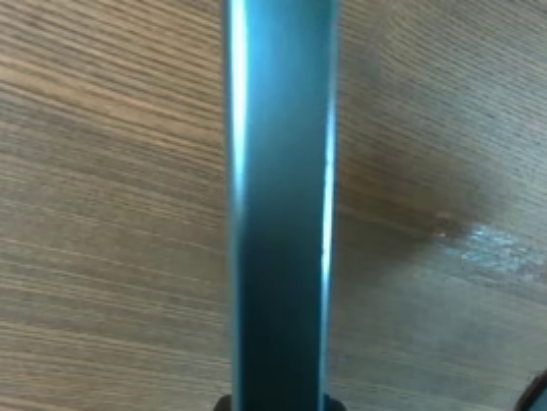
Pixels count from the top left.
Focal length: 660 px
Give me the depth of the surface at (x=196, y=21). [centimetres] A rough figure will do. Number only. 23
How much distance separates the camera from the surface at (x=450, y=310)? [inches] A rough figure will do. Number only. 12
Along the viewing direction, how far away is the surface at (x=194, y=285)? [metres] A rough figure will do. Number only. 0.27
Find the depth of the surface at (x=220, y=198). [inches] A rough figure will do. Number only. 10
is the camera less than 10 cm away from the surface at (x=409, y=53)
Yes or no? No
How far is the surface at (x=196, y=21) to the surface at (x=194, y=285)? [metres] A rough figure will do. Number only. 0.11
